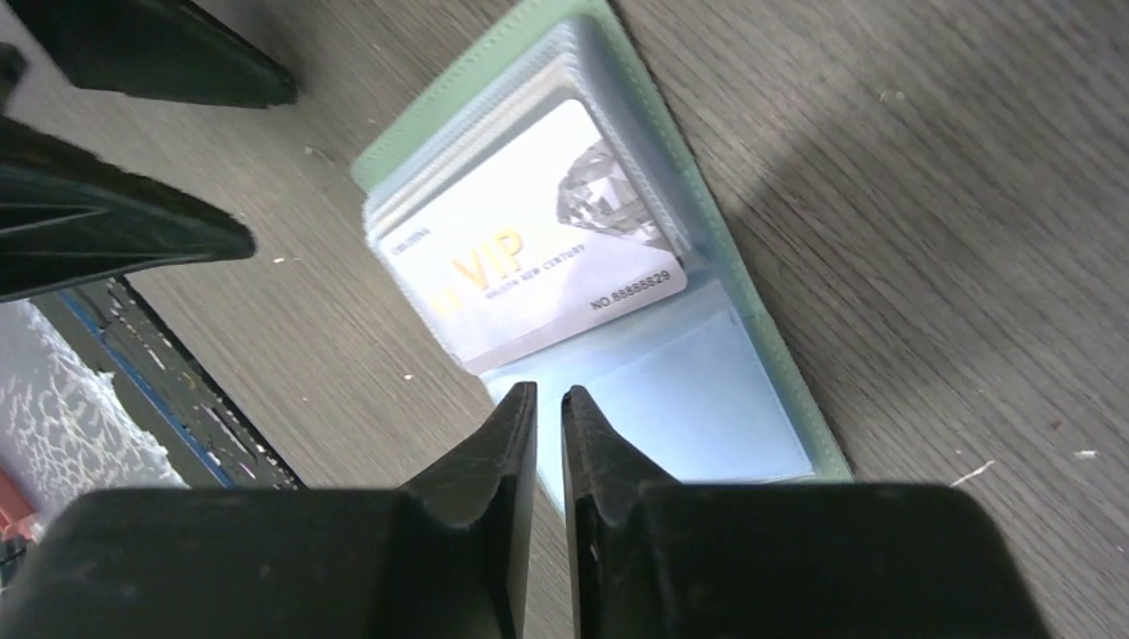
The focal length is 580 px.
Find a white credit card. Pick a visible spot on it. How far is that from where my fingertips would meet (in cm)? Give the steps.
Where the fingertips would meet: at (546, 396), depth ≈ 14.9 cm
White credit card: at (530, 256), depth ≈ 15.9 cm
Forward = object depth − fingertip depth = 15.9 − 14.9 = 1.0 cm
Right of the fingertips ≈ -0.4 cm
Down from the fingertips ≈ -3.7 cm
Distance = √(forward² + right² + down²) = √(1.0² + (-0.4)² + (-3.7)²) = 3.9 cm
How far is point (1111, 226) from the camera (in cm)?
11.4
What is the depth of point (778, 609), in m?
0.030
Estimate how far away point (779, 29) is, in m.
0.128
